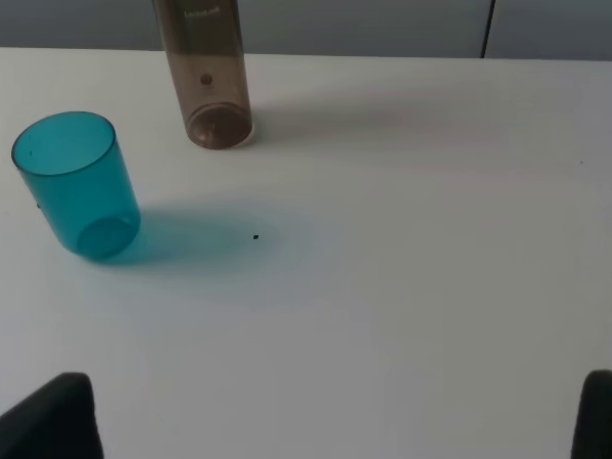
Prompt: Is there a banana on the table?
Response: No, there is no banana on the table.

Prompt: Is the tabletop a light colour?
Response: Yes, the tabletop is a pale, whitish colour.

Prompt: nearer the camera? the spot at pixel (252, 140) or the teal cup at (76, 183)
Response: the teal cup at (76, 183)

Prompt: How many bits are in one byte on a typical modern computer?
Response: Eight bits

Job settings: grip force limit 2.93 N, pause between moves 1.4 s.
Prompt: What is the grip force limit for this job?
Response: The grip force limit is 2.93 N.

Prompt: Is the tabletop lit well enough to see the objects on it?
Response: Yes, the tabletop is bright enough to see the objects on it clearly.

